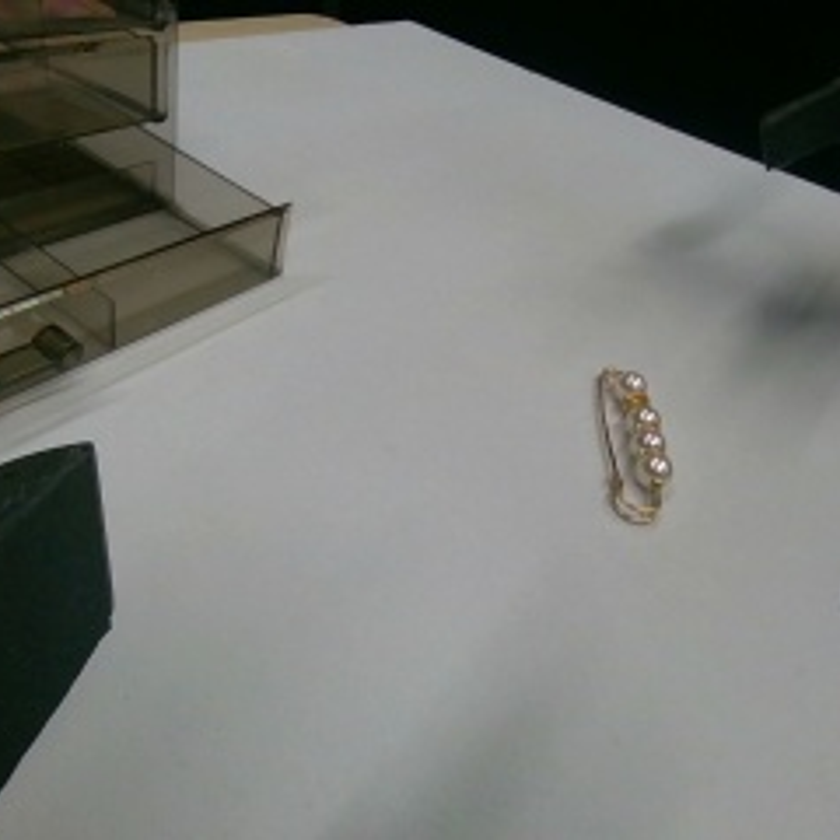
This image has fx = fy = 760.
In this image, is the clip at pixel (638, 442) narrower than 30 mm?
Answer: Yes.
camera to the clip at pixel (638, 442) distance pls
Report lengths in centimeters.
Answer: 24.8
